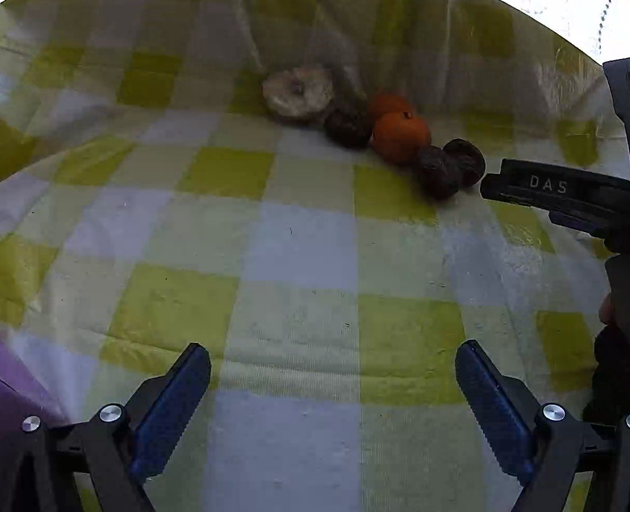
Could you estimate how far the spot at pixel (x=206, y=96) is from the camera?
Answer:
26.1 centimeters
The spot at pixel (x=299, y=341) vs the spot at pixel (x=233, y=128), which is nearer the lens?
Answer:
The spot at pixel (x=299, y=341)
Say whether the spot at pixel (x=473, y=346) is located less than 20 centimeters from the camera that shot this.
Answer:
Yes
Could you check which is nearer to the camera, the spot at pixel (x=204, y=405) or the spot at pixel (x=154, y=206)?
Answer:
The spot at pixel (x=204, y=405)
